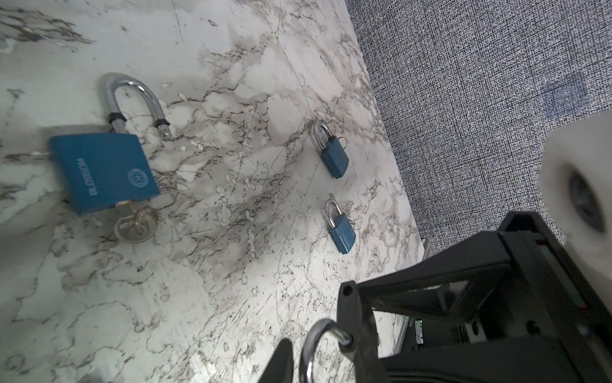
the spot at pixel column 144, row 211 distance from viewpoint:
15.2 cm
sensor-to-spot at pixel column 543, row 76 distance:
49.4 cm
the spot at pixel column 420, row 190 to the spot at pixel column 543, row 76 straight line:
32.6 cm
